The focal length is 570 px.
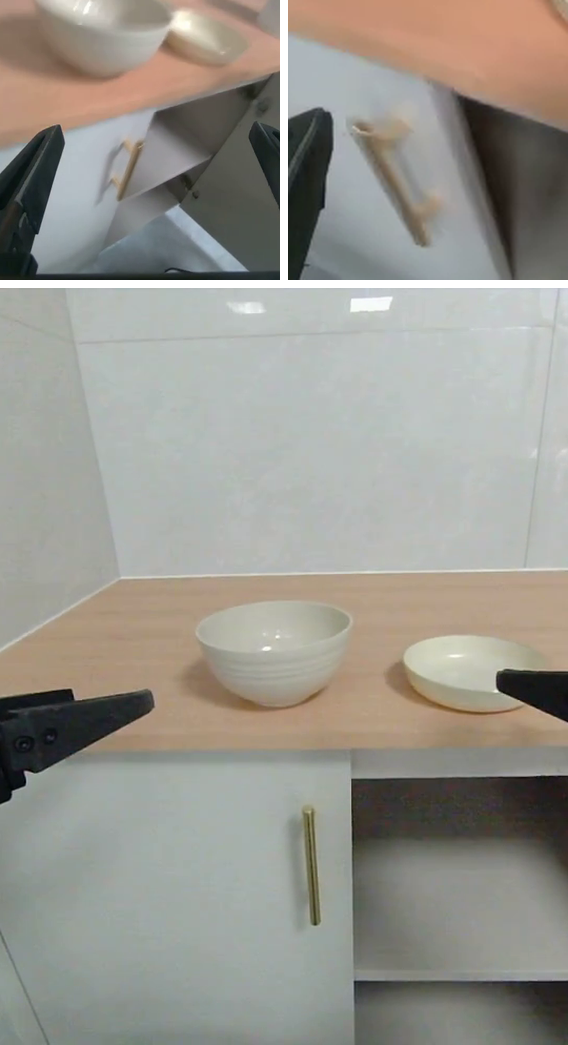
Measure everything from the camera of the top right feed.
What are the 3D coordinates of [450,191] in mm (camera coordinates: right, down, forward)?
(17, 39, 433)

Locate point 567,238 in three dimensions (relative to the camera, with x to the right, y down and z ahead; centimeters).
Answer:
(14.0, 9.9, 56.4)

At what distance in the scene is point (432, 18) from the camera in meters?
0.29

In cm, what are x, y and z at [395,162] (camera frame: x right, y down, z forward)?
(-2.1, 1.5, 41.3)

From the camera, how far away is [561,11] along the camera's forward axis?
0.801ft

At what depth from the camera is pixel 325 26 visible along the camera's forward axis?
12.45 inches

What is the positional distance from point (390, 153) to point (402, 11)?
0.13 metres

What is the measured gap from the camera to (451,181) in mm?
412

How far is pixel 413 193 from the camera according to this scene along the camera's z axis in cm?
44.3

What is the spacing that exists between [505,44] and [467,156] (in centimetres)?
13.1

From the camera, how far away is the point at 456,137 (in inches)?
14.41

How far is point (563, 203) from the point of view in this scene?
0.58 m

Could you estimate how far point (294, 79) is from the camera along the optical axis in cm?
42.8

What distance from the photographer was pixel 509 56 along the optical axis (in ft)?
0.85
